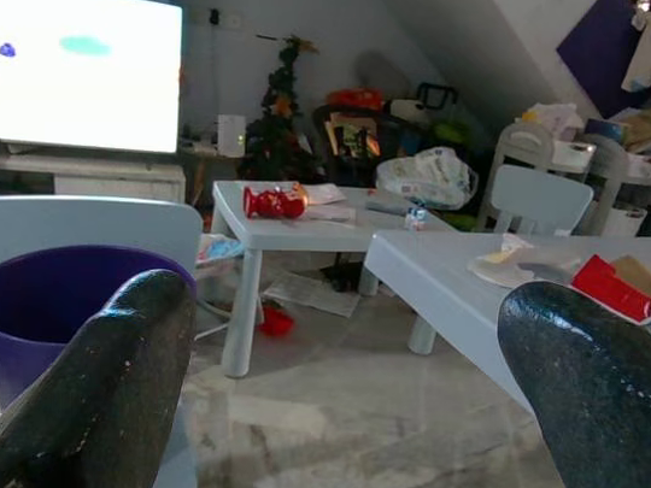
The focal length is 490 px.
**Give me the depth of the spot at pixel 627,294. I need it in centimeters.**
about 48.9 centimeters

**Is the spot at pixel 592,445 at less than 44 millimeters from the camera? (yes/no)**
no

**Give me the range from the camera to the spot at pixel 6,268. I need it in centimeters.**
about 69.1 centimeters

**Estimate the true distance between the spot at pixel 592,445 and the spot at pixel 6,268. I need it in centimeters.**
about 79.6 centimeters

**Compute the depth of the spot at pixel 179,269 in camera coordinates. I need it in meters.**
about 0.786 meters

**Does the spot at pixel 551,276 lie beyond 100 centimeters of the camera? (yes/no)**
no

